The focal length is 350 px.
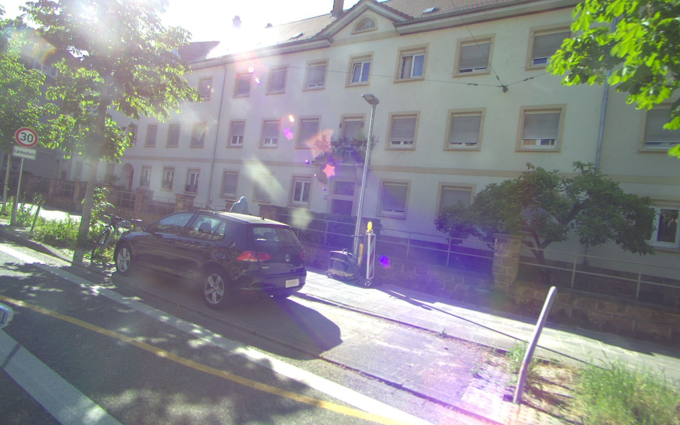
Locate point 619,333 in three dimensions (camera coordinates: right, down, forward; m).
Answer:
(5.26, 2.03, 6.61)

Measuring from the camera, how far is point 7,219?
39.6 feet

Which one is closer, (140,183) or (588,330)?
(588,330)

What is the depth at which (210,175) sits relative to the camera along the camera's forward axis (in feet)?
72.5

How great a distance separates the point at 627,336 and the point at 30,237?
13.7 metres

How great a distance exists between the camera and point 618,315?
670 cm

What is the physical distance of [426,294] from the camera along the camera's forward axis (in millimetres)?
8375

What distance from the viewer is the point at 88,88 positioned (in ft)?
31.3

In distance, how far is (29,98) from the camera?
12.6 metres

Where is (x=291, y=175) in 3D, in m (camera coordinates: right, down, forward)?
(-2.67, -2.38, 18.77)

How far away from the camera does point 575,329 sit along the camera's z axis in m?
6.82

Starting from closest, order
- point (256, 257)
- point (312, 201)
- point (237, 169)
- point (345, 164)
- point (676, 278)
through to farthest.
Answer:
point (256, 257), point (676, 278), point (345, 164), point (312, 201), point (237, 169)

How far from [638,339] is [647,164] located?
7.59 meters

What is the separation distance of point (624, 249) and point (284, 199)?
14454mm

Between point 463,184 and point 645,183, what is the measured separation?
5.64m

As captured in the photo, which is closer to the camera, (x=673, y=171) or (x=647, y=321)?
(x=647, y=321)

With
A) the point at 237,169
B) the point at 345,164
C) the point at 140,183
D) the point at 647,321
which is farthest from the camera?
the point at 140,183

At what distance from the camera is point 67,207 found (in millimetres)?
18799

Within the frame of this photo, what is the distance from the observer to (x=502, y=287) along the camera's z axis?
775cm

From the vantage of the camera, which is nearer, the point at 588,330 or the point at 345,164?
the point at 588,330

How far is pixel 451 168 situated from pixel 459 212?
9.58 ft

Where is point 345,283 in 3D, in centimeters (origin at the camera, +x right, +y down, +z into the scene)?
(11, 145, 851)

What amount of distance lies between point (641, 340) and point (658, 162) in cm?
769
